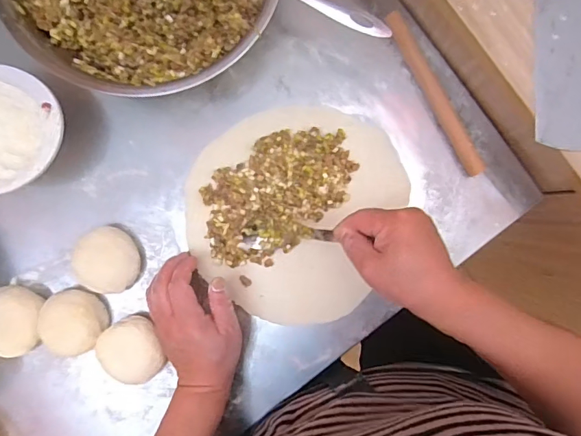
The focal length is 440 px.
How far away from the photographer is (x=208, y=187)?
486 mm

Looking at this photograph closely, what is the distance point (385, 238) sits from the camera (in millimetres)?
346

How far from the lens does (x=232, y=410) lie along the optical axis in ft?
1.636

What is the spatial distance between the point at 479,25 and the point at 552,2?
0.231 feet

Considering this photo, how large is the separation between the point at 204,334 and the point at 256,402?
0.112 meters

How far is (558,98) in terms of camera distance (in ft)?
1.240

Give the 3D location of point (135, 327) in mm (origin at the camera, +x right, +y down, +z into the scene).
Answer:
(-156, 112, 477)

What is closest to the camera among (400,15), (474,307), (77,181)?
(474,307)

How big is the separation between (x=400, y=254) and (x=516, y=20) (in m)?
0.245

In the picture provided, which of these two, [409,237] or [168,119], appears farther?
[168,119]

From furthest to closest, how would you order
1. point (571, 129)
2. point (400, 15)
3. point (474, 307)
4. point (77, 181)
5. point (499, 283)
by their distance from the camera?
1. point (499, 283)
2. point (77, 181)
3. point (400, 15)
4. point (571, 129)
5. point (474, 307)

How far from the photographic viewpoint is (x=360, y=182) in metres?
0.486

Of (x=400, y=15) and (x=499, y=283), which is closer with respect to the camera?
(x=400, y=15)

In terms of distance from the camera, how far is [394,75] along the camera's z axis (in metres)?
0.477

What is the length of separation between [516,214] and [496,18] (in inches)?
8.40

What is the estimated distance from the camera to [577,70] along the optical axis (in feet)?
1.232

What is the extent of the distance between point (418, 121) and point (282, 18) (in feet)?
0.609

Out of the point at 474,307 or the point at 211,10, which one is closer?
the point at 474,307

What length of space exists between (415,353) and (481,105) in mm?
380

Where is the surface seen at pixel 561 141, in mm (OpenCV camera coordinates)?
(248, -70, 379)

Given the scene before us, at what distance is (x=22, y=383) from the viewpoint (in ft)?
1.666

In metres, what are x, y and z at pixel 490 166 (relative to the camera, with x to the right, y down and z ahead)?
(0.226, -0.058, 0.475)

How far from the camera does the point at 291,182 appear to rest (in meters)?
0.479
